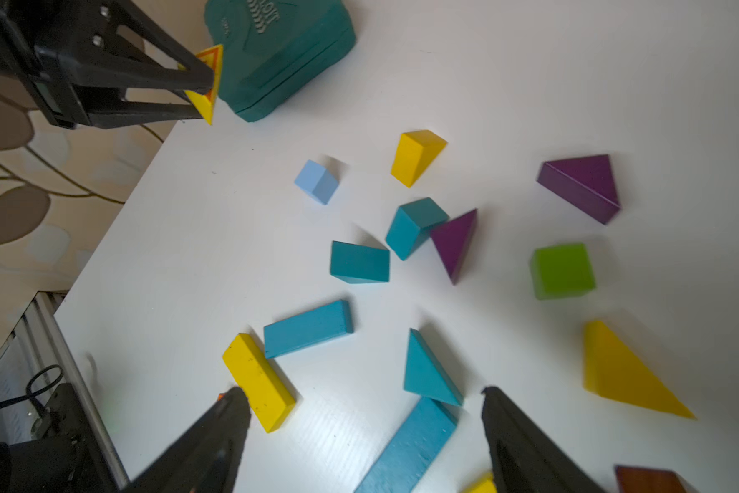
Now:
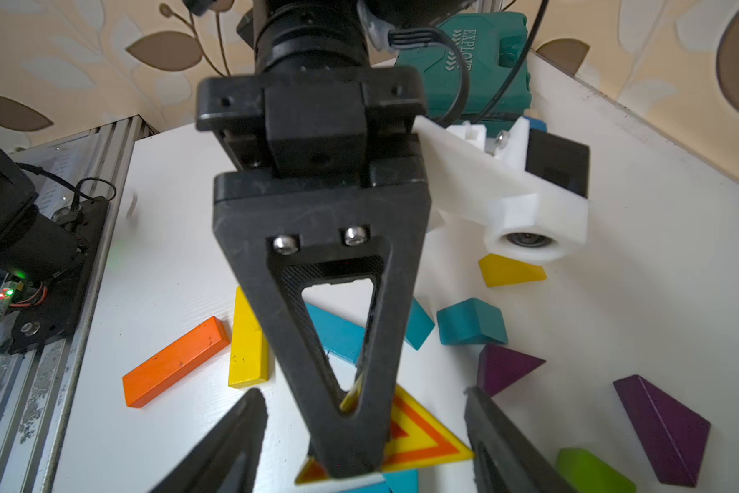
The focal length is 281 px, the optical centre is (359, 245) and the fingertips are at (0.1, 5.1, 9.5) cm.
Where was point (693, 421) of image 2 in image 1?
[596, 163]
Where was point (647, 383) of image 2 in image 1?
[554, 162]
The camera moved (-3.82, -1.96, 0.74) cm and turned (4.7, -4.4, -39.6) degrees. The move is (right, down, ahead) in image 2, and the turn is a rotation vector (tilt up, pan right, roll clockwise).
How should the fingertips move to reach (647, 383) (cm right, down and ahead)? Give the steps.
Match in image 1: (554, 162)
Lens distortion: small, but non-square pixels can throw off triangulation
Estimated depth ≈ 19.1 cm
Right of the camera ≈ 19.6 cm
Down from the camera ≈ 8.8 cm
From the fingertips = (right, down, depth) - fingertips = (19.6, 8.8, 19.1) - (0.1, 5.1, 9.5) = (19.5, 3.7, 9.6) cm
Would closing now pinch that exact spot? no
